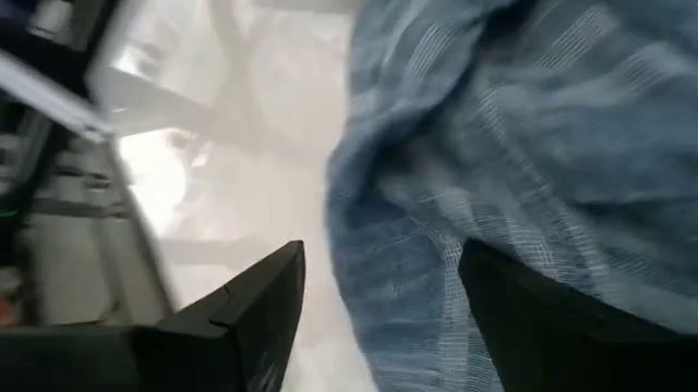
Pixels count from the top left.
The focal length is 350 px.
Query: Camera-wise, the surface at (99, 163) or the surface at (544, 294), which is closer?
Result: surface at (544, 294)
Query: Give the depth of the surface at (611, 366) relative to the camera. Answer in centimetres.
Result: 5.3
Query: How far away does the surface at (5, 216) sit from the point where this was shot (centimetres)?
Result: 43.4
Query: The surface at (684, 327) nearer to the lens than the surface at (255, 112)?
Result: yes
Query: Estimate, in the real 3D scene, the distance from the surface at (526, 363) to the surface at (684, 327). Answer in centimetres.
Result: 3.4
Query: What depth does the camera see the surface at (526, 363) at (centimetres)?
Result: 7.5
